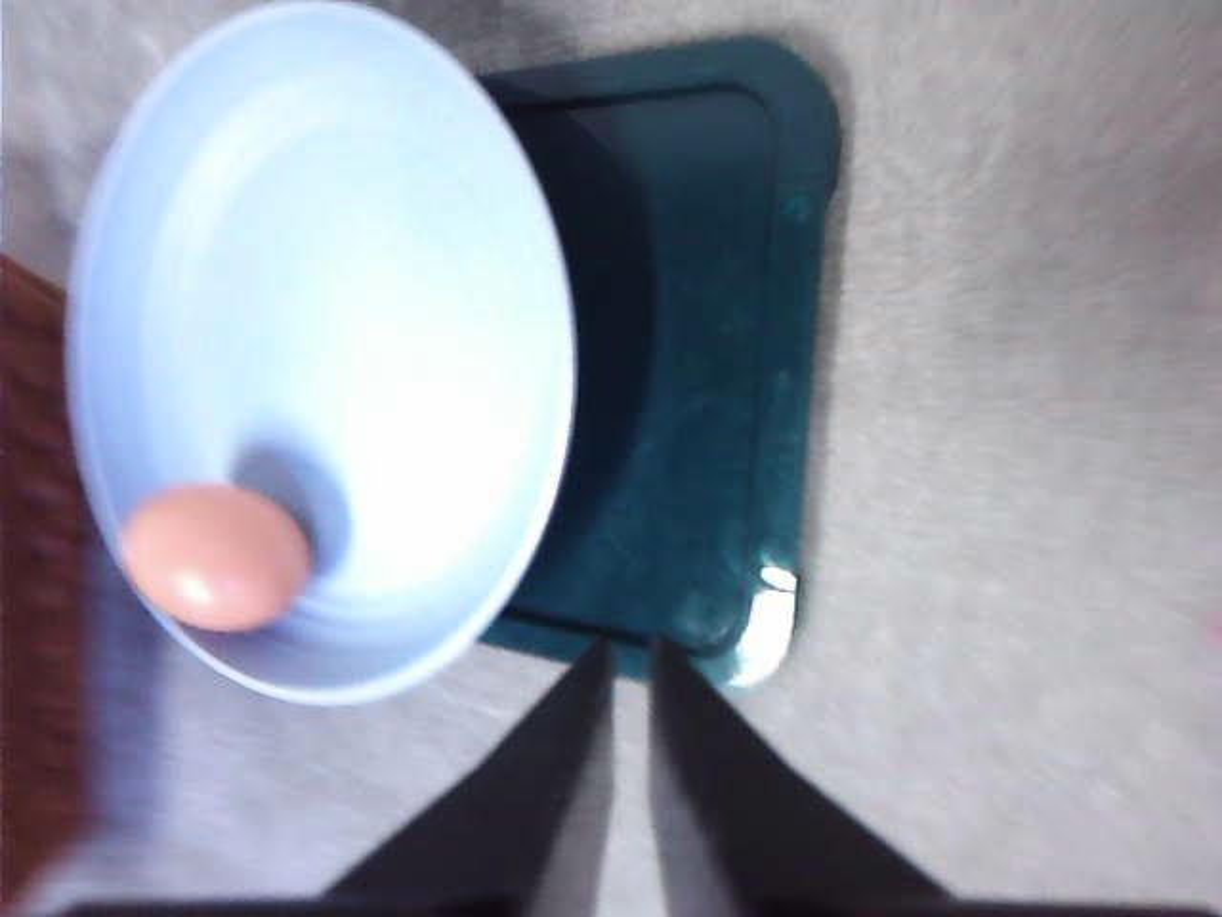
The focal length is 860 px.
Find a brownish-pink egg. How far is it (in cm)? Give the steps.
Location: (218, 558)
Edge pixels: (216, 484), (216, 631)
Apparent size = 631 - 484 = 147 px
Actual size: about 4.4 cm
Depth = focal length * actual size / apparent size = 860 * 4.4 / 147 = 25.7 cm
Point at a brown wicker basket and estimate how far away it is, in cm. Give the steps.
Location: (35, 575)
Edge pixels: (45, 281), (45, 868)
Apparent size = 868 - 281 = 587 px
Actual size: about 22.7 cm
Depth = focal length * actual size / apparent size = 860 * 22.7 / 587 = 33.3 cm
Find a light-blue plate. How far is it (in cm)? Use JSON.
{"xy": [344, 289], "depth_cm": 26.8}
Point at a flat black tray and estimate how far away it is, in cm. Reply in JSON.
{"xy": [709, 383], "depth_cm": 22.0}
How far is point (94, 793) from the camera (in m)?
0.36
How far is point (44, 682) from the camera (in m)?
0.33
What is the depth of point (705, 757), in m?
0.09
